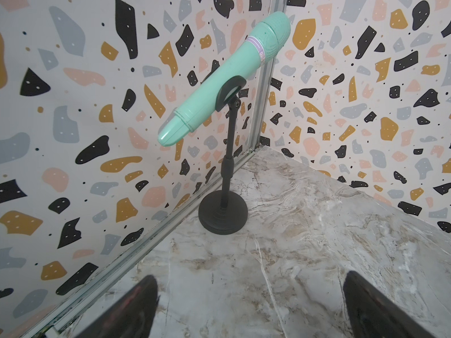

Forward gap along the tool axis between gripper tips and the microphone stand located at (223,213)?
275 millimeters ahead.
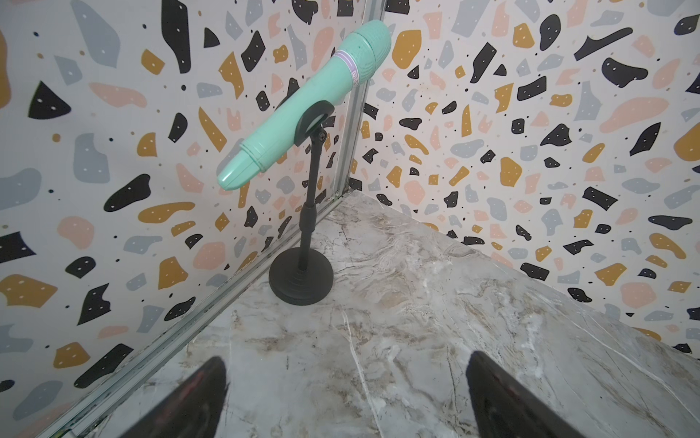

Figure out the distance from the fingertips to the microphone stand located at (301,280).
Around 332 millimeters, I'd say.
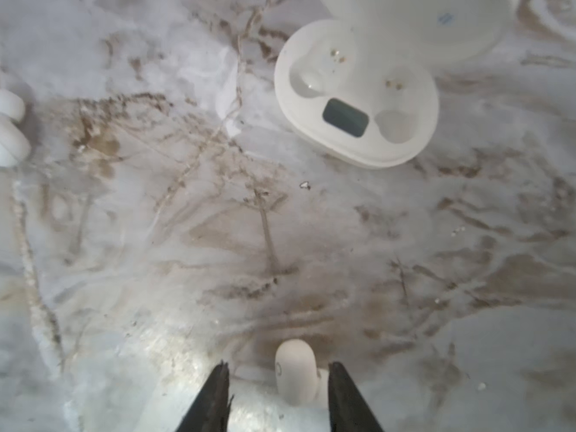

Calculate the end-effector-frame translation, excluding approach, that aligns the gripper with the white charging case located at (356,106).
Move the gripper 26 millimeters right and 74 millimeters up.
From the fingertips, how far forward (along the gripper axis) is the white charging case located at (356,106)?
43 millimeters more.
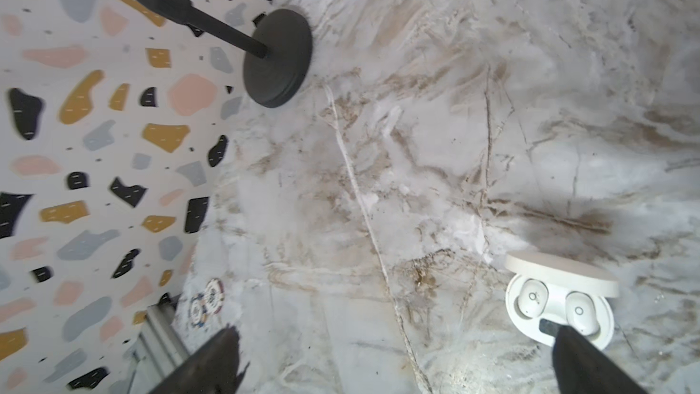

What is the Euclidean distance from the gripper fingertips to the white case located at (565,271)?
113 millimeters, roughly.
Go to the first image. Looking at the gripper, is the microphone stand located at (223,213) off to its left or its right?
Pretty sure it's left.
